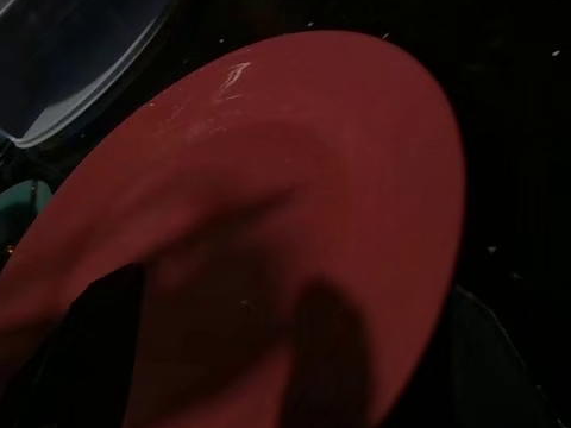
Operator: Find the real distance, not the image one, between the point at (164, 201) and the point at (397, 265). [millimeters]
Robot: 131 mm
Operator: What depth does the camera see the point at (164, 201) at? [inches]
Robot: 8.5 in
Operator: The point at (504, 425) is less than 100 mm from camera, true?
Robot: yes
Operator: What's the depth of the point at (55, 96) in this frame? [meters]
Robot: 0.396 m
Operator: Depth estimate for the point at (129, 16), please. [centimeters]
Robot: 38.1 cm
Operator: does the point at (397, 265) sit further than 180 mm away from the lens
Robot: no
